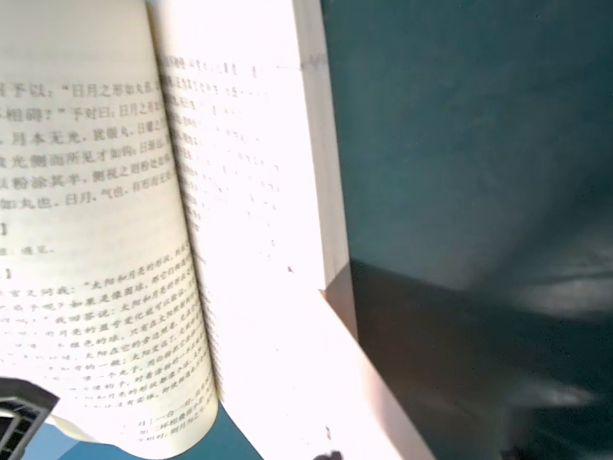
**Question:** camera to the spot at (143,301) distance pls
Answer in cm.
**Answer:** 16.9 cm

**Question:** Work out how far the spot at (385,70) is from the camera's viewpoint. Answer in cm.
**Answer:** 8.8 cm

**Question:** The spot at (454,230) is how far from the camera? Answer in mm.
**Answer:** 85 mm

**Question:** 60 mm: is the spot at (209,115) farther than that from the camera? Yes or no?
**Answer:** Yes

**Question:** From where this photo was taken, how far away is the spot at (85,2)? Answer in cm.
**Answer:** 13.5 cm

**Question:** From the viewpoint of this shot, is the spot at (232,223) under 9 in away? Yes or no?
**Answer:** Yes

